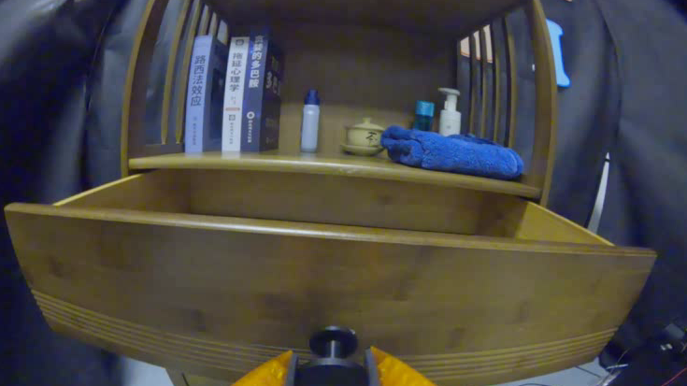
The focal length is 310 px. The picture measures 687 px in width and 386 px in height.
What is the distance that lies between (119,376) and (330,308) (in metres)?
0.85

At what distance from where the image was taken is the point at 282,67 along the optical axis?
0.62m

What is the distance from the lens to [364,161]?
414mm

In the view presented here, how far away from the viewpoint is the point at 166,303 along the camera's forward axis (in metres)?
0.13

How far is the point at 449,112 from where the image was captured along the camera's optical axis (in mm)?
591

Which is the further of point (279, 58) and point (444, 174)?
point (279, 58)

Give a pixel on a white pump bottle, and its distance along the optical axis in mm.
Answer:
(449,111), 592 mm

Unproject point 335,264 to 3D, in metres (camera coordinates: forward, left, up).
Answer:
(0.133, 0.004, -0.037)

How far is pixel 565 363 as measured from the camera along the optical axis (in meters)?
0.17

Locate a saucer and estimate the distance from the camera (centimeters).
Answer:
[362, 150], 56.4 centimeters

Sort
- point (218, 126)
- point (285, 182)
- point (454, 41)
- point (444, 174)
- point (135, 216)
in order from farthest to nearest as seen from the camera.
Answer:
point (454, 41) → point (218, 126) → point (285, 182) → point (444, 174) → point (135, 216)

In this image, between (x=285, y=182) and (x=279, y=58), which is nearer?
(x=285, y=182)

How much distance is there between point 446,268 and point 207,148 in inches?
18.57

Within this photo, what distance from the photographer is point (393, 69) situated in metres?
0.66

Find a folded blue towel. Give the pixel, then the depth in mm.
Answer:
[451,152], 371 mm

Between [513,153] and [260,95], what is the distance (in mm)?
413

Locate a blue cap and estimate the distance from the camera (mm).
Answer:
(312, 98), 566 mm

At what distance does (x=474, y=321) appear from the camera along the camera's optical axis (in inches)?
5.72

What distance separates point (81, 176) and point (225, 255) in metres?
0.66

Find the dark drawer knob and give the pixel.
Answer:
(333, 359)

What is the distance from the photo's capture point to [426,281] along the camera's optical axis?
13.8cm

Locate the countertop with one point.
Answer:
[325, 164]

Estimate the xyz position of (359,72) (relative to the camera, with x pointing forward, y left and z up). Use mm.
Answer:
(653, -38, 319)
